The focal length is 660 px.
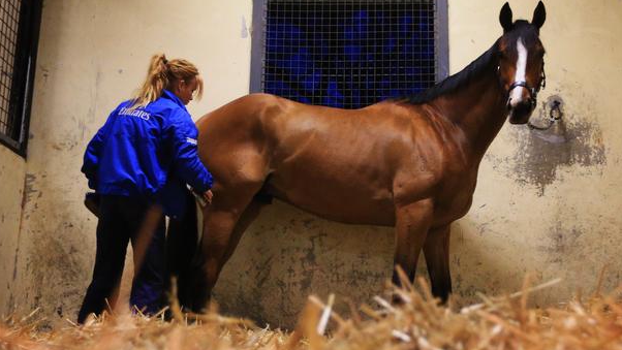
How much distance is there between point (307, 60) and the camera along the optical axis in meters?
4.12

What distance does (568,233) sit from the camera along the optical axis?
12.3 feet

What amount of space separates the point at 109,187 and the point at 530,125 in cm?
244

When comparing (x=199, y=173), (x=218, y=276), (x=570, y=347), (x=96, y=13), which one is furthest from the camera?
(x=96, y=13)

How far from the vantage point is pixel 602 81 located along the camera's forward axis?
3988 millimetres

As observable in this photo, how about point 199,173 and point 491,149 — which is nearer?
point 199,173

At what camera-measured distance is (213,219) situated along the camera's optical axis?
330 cm

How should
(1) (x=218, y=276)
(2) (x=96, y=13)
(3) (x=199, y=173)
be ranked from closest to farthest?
(3) (x=199, y=173), (1) (x=218, y=276), (2) (x=96, y=13)

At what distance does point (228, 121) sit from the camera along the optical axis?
347 cm

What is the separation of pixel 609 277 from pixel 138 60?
305 cm

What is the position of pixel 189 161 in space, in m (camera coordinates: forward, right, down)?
(2.93, -0.54, -0.06)

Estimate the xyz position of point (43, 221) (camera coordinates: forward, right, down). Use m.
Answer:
(3.83, -1.54, 0.27)

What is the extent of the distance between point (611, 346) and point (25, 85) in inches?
147

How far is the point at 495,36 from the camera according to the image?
4.05m

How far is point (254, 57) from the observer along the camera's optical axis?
4046mm

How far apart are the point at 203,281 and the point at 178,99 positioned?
90cm

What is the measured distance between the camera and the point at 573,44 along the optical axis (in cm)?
405

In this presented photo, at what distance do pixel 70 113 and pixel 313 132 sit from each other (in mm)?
1591

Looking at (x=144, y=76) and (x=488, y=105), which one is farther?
(x=144, y=76)

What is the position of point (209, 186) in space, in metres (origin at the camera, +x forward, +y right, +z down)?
(3.02, -0.46, 0.05)

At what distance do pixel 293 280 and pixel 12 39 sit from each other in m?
2.21

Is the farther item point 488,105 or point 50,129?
point 50,129

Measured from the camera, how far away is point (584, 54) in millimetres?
4030
